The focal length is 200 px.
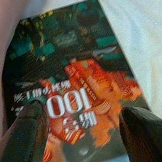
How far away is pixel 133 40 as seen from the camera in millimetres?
248

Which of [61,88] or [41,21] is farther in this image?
[41,21]

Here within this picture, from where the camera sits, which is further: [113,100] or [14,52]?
[14,52]

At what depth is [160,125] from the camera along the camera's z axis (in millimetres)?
75

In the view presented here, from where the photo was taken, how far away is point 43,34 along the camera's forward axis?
25.4cm

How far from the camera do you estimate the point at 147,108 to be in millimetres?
204

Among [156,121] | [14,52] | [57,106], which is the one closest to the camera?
[156,121]

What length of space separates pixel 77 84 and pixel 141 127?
0.474 feet

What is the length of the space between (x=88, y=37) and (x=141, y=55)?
0.07 m

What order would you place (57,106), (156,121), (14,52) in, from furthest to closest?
(14,52) → (57,106) → (156,121)

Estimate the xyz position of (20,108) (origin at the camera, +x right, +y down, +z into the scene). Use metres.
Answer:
(-0.065, 0.029, 0.209)

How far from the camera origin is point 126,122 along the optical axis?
9.7 centimetres

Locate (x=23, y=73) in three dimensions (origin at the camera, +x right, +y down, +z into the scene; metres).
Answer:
(-0.066, -0.008, 0.229)

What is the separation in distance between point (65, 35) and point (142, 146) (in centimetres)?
19.9

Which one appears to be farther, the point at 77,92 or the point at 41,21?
the point at 41,21

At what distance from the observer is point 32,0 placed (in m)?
0.30

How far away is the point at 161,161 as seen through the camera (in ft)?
0.20

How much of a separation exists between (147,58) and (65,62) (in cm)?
9.4

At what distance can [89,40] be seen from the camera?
24.6cm

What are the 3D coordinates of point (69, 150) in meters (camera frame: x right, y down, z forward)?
(-0.011, 0.066, 0.185)

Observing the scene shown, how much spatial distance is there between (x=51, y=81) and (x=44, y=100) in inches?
0.97

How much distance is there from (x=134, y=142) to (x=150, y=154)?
0.02 metres

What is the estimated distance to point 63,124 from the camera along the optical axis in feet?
0.65
